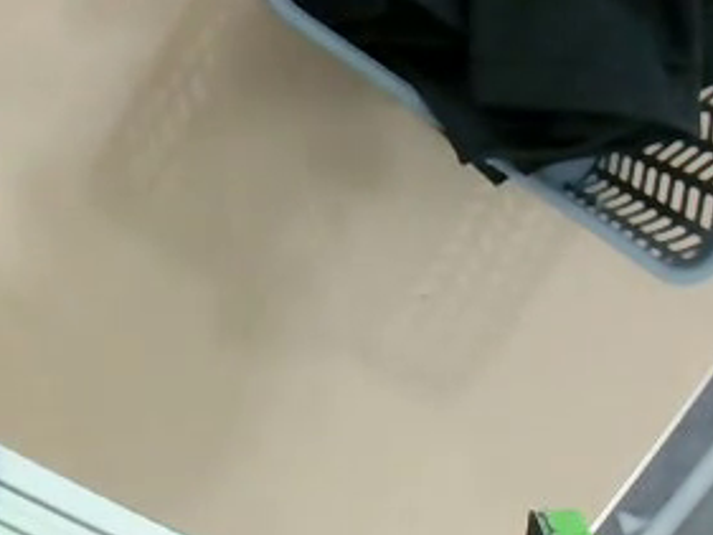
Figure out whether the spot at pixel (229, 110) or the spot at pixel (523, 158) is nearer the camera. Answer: The spot at pixel (523, 158).
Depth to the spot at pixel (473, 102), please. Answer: 12.1 inches.
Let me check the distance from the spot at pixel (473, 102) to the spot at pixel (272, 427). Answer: 9.4 inches.
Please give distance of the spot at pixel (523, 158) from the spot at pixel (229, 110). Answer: 6.8 inches.
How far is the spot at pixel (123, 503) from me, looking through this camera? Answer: 18.8 inches.
